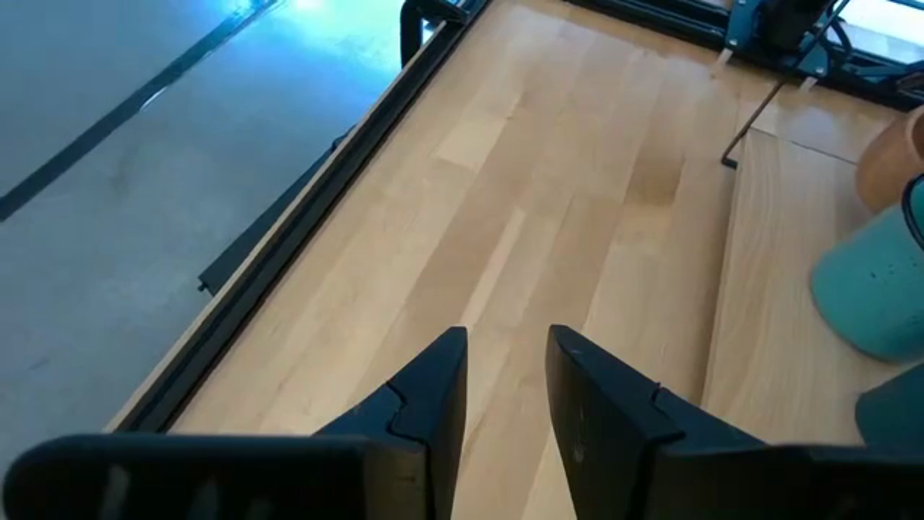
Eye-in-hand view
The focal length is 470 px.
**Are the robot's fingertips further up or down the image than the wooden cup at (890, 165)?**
Down.

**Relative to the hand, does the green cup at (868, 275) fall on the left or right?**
Right.

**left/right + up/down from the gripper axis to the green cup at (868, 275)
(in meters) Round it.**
Right 0.26 meters and down 0.06 meters.

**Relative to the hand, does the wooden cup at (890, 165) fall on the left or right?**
Right.

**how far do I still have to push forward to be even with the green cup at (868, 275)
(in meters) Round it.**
0.19 meters.

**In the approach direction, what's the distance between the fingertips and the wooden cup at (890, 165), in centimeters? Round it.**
26 centimeters.

